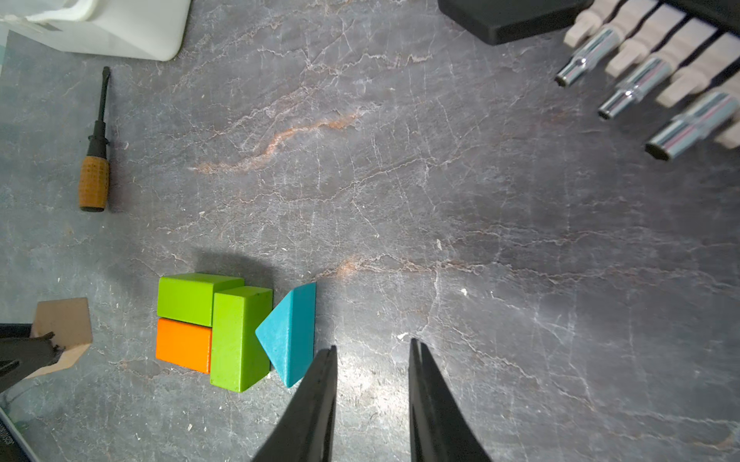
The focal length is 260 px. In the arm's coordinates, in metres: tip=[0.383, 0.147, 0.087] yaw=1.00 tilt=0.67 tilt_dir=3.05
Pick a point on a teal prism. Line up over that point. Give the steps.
Teal prism: at (290, 331)
Going straight down, the gripper lands at: (415, 323)
Error right in the picture ≈ -0.075 m
Error up in the picture ≈ -0.005 m
Picture right, in the arm's axes = (cos(yaw), sin(yaw)) = (cos(1.00), sin(1.00)) = (0.540, 0.841)
Picture up, in the arm's axes = (-sin(yaw), cos(yaw)) = (-0.841, 0.540)
Move = error right · picture right + error up · picture up = -0.075 · (0.540, 0.841) + (-0.005) · (-0.841, 0.540) = (-0.036, -0.066) m
Target = tip + move = (0.383, 0.147) + (-0.036, -0.066) = (0.347, 0.081) m
Distance to move = √((-0.036)² + (-0.066)²) = 0.075 m
Already lined up (within 0.02 m)? 0.075 ≥ 0.02, so no
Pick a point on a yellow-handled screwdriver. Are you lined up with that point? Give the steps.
Yellow-handled screwdriver: at (94, 175)
Going straight down, the gripper lands at: (415, 323)
Error right in the picture ≈ -0.341 m
Error up in the picture ≈ 0.120 m
Picture right, in the arm's axes = (cos(yaw), sin(yaw)) = (cos(1.00), sin(1.00)) = (0.540, 0.841)
Picture up, in the arm's axes = (-sin(yaw), cos(yaw)) = (-0.841, 0.540)
Move = error right · picture right + error up · picture up = -0.341 · (0.540, 0.841) + 0.120 · (-0.841, 0.540) = (-0.285, -0.222) m
Target = tip + move = (0.383, 0.147) + (-0.285, -0.222) = (0.098, -0.075) m
Distance to move = √((-0.285)² + (-0.222)²) = 0.361 m
Lined up (within 0.02 m)? 0.361 ≥ 0.02, so no
